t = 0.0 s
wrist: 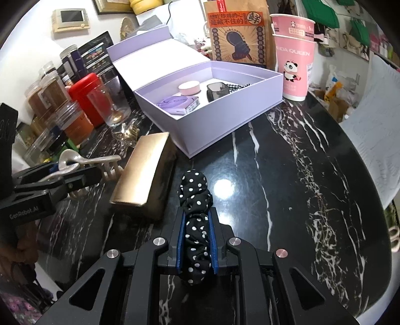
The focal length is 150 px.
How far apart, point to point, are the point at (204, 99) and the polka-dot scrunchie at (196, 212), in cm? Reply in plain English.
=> Straight-line distance, the point at (204, 99) to the polka-dot scrunchie at (196, 212): 26.3 cm.
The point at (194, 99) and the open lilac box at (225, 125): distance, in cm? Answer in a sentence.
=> The real-world distance between the point at (194, 99) and the open lilac box at (225, 125) is approximately 11.2 cm.
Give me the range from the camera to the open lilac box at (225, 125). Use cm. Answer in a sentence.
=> The open lilac box at (225, 125) is at a depth of 20.2 cm.
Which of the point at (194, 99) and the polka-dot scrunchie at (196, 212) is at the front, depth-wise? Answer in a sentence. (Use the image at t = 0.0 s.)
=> For the point at (194, 99) versus the polka-dot scrunchie at (196, 212), closer to the camera is the polka-dot scrunchie at (196, 212).
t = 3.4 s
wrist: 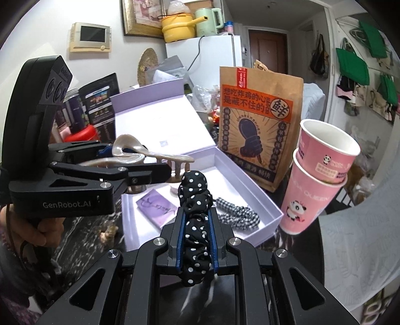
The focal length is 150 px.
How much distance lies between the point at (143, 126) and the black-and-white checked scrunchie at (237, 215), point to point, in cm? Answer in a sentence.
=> Measured in 3D, the distance from the point at (143, 126) to the black-and-white checked scrunchie at (237, 215) is 30.5 cm.
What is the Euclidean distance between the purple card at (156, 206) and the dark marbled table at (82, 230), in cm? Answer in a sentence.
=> From the purple card at (156, 206) to the dark marbled table at (82, 230) it is 19.2 cm.
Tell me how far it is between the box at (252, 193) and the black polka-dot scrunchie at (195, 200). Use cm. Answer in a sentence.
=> From the box at (252, 193) to the black polka-dot scrunchie at (195, 200) it is 17.6 cm.
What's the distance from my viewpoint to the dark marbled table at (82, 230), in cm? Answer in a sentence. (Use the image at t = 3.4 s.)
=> Relative to the camera, the dark marbled table at (82, 230) sits at a depth of 25.6 cm.
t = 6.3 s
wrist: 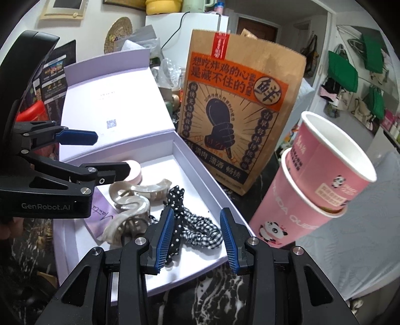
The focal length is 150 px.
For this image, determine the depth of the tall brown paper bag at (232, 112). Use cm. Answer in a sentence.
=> The estimated depth of the tall brown paper bag at (232, 112) from the camera is 19.2 cm.
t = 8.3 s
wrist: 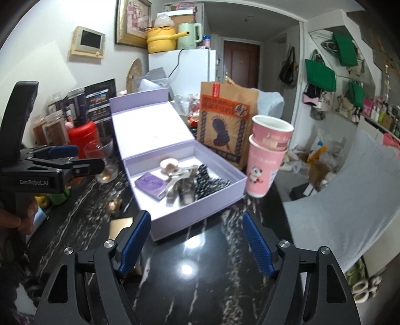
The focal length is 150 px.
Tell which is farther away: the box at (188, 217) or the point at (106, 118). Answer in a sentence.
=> Between the box at (188, 217) and the point at (106, 118), the more distant from the lens is the point at (106, 118).
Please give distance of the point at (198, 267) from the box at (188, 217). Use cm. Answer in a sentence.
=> The distance of the point at (198, 267) from the box at (188, 217) is about 9.3 cm.
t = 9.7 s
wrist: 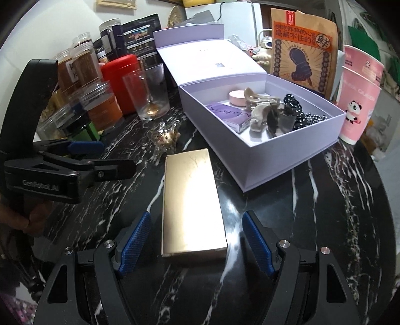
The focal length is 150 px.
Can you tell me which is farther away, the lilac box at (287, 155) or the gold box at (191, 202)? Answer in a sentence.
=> Of the pair the lilac box at (287, 155) and the gold box at (191, 202), the one farther out is the lilac box.
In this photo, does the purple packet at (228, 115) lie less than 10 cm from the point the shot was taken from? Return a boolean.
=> False
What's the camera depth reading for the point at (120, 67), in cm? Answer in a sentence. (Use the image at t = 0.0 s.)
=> The camera depth at the point at (120, 67) is 33.1 cm.
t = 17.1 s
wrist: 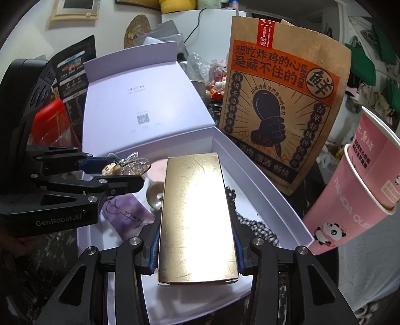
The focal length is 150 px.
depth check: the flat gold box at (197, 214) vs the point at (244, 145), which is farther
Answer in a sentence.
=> Of the flat gold box at (197, 214) and the point at (244, 145), the one sitting further away is the point at (244, 145).
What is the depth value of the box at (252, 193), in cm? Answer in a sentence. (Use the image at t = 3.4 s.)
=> The picture puts the box at (252, 193) at a depth of 25.8 cm.
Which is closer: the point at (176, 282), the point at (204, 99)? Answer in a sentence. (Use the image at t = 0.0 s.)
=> Measured from the camera, the closer of the point at (176, 282) and the point at (204, 99) is the point at (176, 282).
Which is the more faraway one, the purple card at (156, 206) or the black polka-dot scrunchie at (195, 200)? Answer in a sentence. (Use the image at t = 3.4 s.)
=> Out of the purple card at (156, 206) and the black polka-dot scrunchie at (195, 200), the one further from the camera is the purple card.
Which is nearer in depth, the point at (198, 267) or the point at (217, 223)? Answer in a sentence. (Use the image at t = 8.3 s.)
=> The nearer to the camera, of the point at (198, 267) and the point at (217, 223), is the point at (198, 267).
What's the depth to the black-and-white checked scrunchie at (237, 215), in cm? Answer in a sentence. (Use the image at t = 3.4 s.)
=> Seen from the camera, the black-and-white checked scrunchie at (237, 215) lies at a depth of 24.6 cm.
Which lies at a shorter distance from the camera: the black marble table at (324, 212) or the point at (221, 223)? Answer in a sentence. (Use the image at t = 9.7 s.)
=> Between the black marble table at (324, 212) and the point at (221, 223), the lens is nearest to the point at (221, 223).
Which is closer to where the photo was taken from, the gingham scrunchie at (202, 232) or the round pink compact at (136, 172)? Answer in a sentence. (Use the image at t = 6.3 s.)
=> In the comparison between the gingham scrunchie at (202, 232) and the round pink compact at (136, 172), the closer to the camera is the gingham scrunchie.
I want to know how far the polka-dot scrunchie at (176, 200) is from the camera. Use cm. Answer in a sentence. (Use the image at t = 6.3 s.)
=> The depth of the polka-dot scrunchie at (176, 200) is 18.7 cm.
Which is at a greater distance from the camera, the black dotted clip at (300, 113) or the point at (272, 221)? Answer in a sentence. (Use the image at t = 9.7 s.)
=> Comparing how far the black dotted clip at (300, 113) and the point at (272, 221) are from the camera, the farther is the black dotted clip at (300, 113).
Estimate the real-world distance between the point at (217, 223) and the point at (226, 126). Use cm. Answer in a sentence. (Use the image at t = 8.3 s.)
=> The point at (217, 223) and the point at (226, 126) are 24.6 cm apart.
